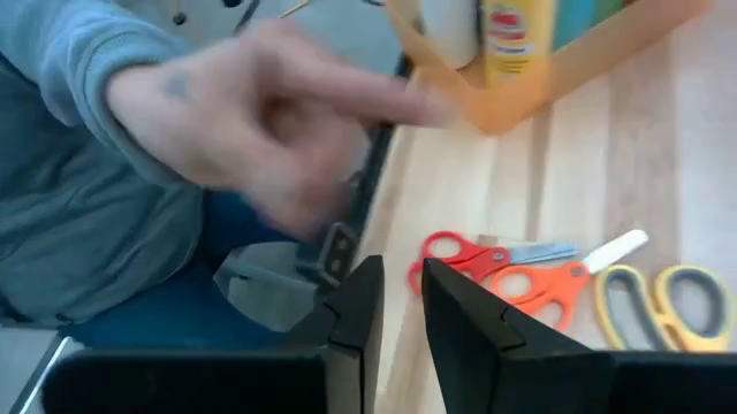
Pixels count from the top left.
If the orange-handled scissors at (x=559, y=282) were knocked directly away from the yellow-handled scissors at (x=674, y=337), would it slide toward the left or right edge of the picture? Left.
Interpolating halfway from the orange-handled scissors at (x=559, y=282) toward the yellow-handled scissors at (x=674, y=337), is the new point to the left or right of where you started? Right.
